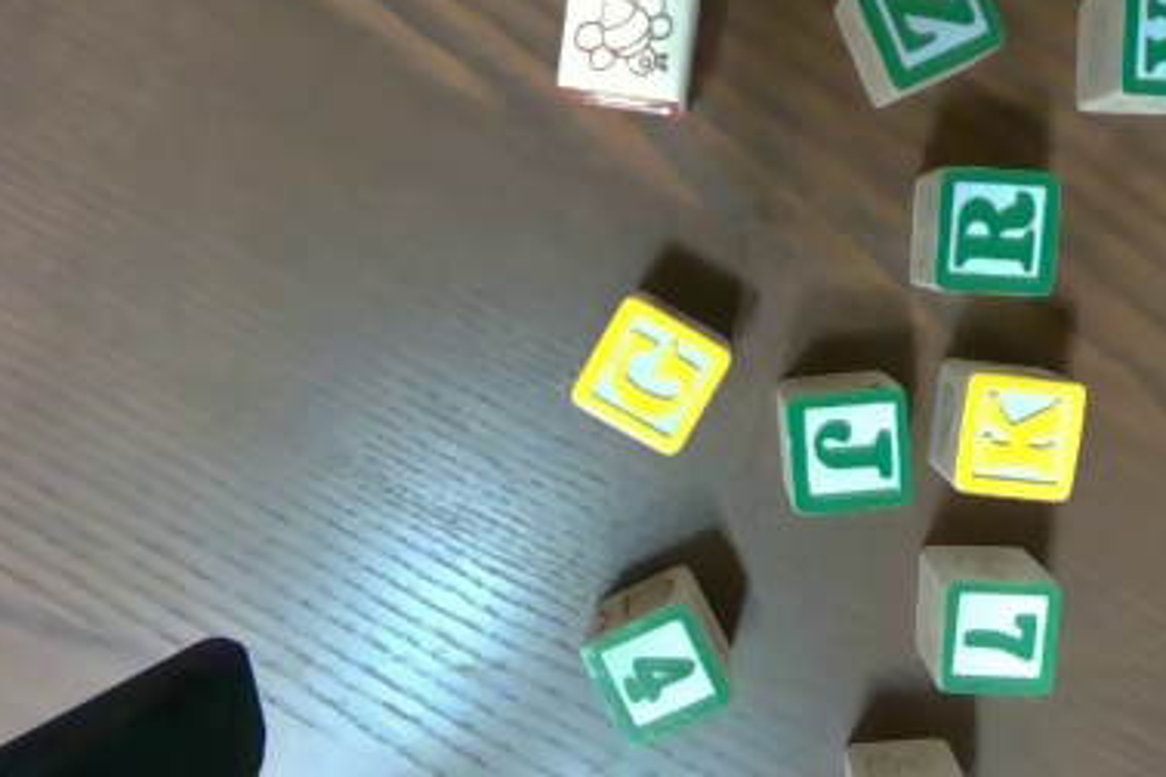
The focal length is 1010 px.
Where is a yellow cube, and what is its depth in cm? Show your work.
Pixel: (655, 365)
Edge pixels: (621, 431), (684, 318)
Span in the image = √((684 - 621)² + (431 - 318)²) = 129 px
Real span ≈ 3.2 cm
Distance from the camera = focal length · real span / span in the image = 1010 · 3.2 / 129 = 25.1 cm
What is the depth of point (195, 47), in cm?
26.4
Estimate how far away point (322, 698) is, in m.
0.281
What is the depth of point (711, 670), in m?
0.253
